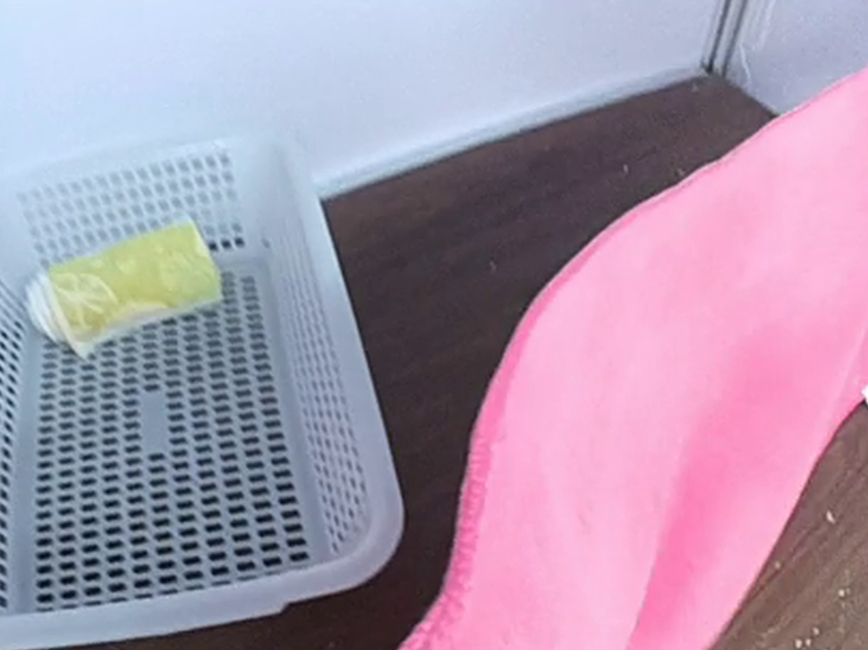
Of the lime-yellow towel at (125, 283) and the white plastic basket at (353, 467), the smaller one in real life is the lime-yellow towel.
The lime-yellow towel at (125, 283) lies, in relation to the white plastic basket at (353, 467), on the left side of it in the image.
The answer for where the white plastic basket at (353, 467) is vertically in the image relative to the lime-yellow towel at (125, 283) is down.
